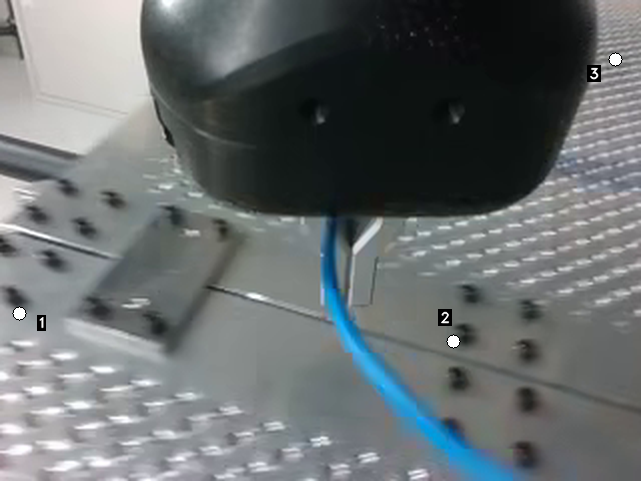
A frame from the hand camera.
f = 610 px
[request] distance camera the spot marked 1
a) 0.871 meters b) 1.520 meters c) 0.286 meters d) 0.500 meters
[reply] c) 0.286 meters
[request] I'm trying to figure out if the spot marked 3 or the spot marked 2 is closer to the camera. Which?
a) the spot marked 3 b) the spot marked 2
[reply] b) the spot marked 2
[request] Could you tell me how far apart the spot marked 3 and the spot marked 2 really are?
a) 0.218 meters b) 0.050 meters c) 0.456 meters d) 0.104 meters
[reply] c) 0.456 meters
